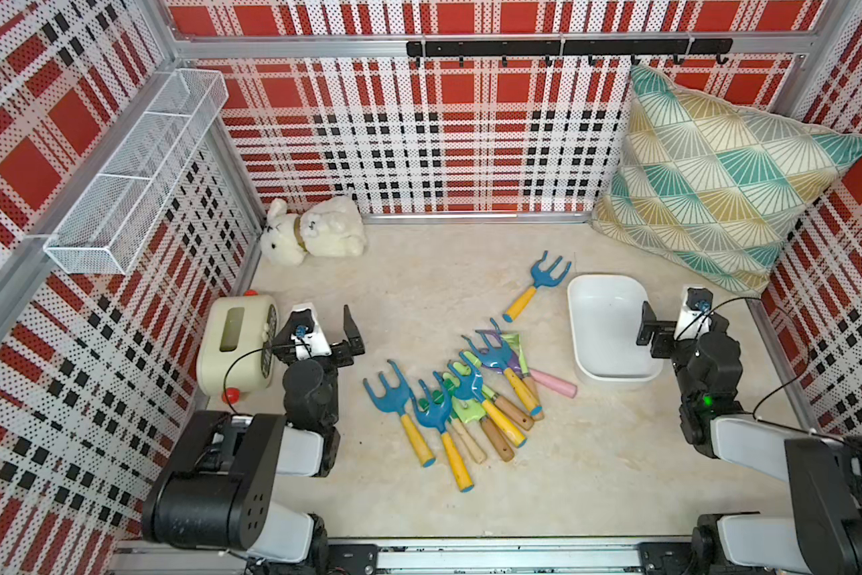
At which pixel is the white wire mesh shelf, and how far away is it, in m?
(110, 222), 0.707 m
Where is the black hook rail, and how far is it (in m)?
(682, 49), 0.911 m
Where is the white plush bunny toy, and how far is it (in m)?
(331, 226), 1.069 m
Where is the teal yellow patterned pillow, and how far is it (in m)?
(696, 179), 0.940 m
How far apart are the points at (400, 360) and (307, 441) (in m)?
0.35
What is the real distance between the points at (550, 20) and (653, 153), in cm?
32.4
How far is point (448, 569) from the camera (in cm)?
76.3
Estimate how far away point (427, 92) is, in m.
1.03
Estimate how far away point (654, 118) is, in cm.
95.1
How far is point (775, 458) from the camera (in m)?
0.54
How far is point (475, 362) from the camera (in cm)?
95.2
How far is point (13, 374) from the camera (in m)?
0.61
